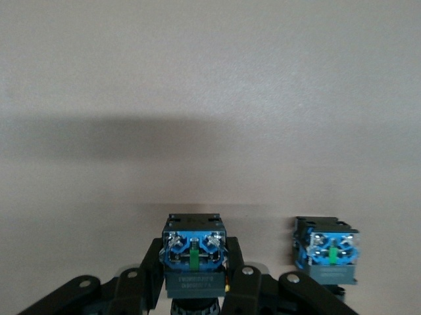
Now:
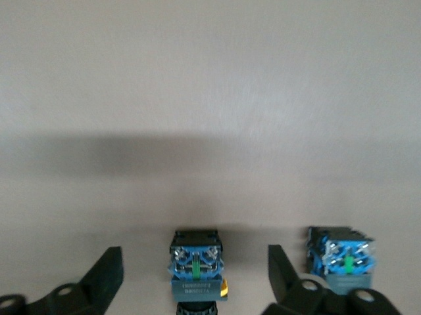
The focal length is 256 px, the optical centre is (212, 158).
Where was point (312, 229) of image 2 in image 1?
[299, 219]
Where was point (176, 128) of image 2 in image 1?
[161, 116]
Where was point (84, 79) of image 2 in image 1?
[65, 63]
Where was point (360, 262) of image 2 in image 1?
[344, 253]
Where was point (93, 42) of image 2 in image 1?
[74, 25]
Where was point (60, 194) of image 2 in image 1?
[43, 181]
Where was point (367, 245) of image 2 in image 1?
[351, 237]
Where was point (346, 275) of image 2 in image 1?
[330, 265]
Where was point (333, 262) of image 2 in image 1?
[317, 253]
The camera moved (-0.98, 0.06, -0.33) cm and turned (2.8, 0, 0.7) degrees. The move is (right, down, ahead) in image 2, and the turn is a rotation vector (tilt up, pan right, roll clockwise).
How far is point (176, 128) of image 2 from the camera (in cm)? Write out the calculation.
In image 1: (161, 116)
Lens distortion: small
Corrected for the turn = (161, 116) rotated by (-2.8, 0, -0.7) degrees = (161, 129)
Disparity in x = 161 - 176 = -15 px
Pixels from centre = 161 - 212 = -51 px
Depth = (focal length * move right - pixels from centre * move ahead) / disparity = (256 * (-0.98) - (-51) * (-0.33)) / (-15) = (-250.88 - 16.83) / (-15) = -267.71 / (-15) = 17.8 cm
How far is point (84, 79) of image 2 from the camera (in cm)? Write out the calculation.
In image 1: (65, 63)
Lens distortion: small
Corrected for the turn = (65, 63) rotated by (-2.8, 0, -0.7) degrees = (66, 79)
Disparity in x = 66 - 84 = -18 px
Pixels from centre = 66 - 212 = -146 px
Depth = (focal length * move right - pixels from centre * move ahead) / disparity = (256 * (-0.98) - (-146) * (-0.33)) / (-18) = (-250.88 - 48.18) / (-18) = -299.06 / (-18) = 16.6 cm
